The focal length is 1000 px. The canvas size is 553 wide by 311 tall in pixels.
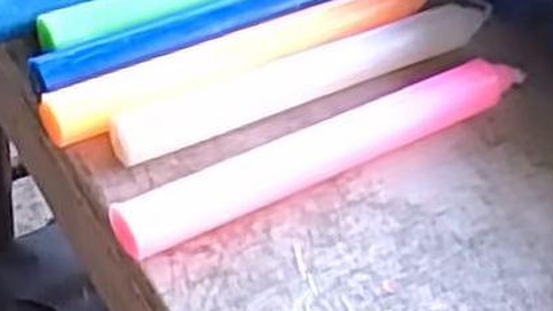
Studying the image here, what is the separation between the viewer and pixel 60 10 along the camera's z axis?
447 millimetres

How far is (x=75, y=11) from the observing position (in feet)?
1.48

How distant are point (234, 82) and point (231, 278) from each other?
0.311 feet

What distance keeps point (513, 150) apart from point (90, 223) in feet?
0.64

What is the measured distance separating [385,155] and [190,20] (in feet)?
0.36

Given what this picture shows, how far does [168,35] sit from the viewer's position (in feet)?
1.48

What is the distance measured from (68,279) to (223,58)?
46.8 centimetres

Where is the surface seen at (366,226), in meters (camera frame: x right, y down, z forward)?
(0.037, 0.029, 0.420)

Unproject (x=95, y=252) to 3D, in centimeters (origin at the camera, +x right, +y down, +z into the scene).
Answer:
(-7.6, 4.1, 41.5)

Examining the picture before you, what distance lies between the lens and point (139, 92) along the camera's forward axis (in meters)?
0.42

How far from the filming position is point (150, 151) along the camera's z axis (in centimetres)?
42.2

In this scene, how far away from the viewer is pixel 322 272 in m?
0.40

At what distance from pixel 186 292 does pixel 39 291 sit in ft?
1.59

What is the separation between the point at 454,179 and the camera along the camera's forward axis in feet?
1.46

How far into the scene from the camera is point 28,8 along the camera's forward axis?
44.9cm

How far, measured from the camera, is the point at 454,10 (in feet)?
1.65

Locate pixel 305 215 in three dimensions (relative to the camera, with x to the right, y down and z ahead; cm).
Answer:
(1.2, 2.5, 41.9)
